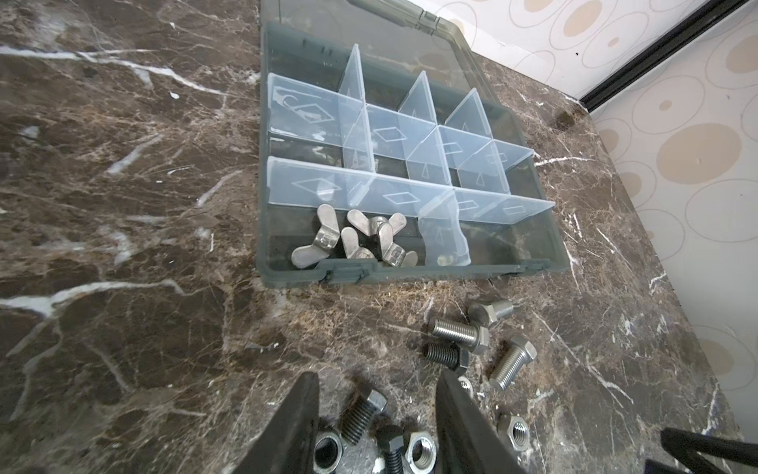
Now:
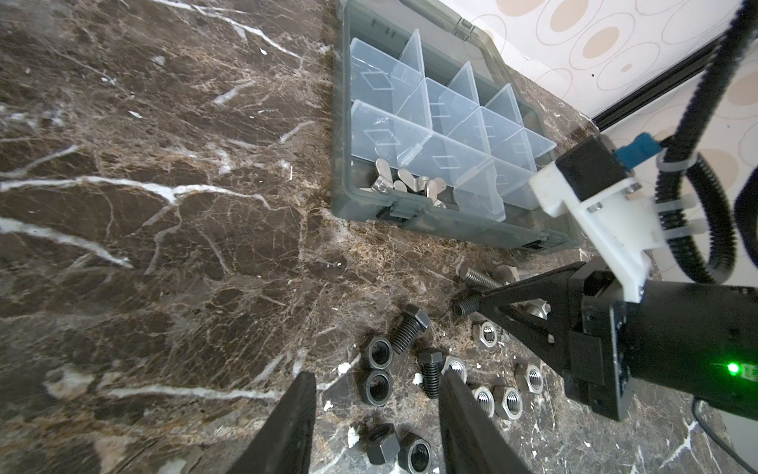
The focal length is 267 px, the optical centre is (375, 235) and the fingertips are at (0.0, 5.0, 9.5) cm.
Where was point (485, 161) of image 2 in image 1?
[445, 193]
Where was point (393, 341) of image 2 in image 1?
[345, 431]
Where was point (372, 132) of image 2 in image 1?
[303, 183]
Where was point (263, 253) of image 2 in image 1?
[175, 354]
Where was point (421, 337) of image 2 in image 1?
[382, 412]
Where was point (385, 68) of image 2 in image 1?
[316, 100]
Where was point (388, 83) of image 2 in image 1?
[326, 115]
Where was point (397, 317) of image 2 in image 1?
[352, 395]
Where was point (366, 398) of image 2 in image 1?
out of view
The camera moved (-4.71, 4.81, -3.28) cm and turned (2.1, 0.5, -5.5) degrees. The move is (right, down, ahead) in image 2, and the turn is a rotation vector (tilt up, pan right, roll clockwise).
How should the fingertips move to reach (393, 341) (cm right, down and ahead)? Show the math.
Match in image 1: (345, 431)
Lens distortion: small
Corrected for the turn = (345, 431) rotated by (-2.1, -0.5, 5.5) degrees = (322, 443)
Shift in y = 443 - 341 = 102 px
Pixels from centre = 443 - 235 = 208 px
Depth = (focal length × move down - pixels from centre × move ahead) / shift = (267 × 4.81 - 208 × (-3.28)) / 102 = (1284.27 - (-682.24)) / 102 = 1966.51 / 102 = 19.3 cm
Right of the camera ≈ 1.3 cm
Down from the camera ≈ 7.1 cm
Offset = (right, down, depth) - fingertips = (1.3, 7.1, 19.3) - (0.0, 5.0, 9.5) = (1.3, 2.1, 9.8) cm
If I closed now, would that point be between the fingertips? no
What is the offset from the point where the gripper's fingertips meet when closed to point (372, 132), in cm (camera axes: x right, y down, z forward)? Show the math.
Match in image 1: (303, 183)
Lens distortion: small
Corrected for the turn = (303, 183) rotated by (-2.1, -0.5, 5.5) degrees = (306, 186)
Shift in x = 306 - 372 = -66 px
Pixels from centre = 306 - 375 = -69 px
Depth = (focal length × move right - pixels from centre × move ahead) / shift = (267 × (-4.71) - (-69) × (-3.28)) / (-66) = (-1257.57 - 226.32) / (-66) = -1483.89 / (-66) = 22.5 cm
Right of the camera ≈ -0.3 cm
Down from the camera ≈ -8.2 cm
Offset = (right, down, depth) - fingertips = (-0.3, -8.2, 22.5) - (0.0, 5.0, 9.5) = (-0.3, -13.2, 13.0) cm
If I closed now, would that point be between the fingertips? no
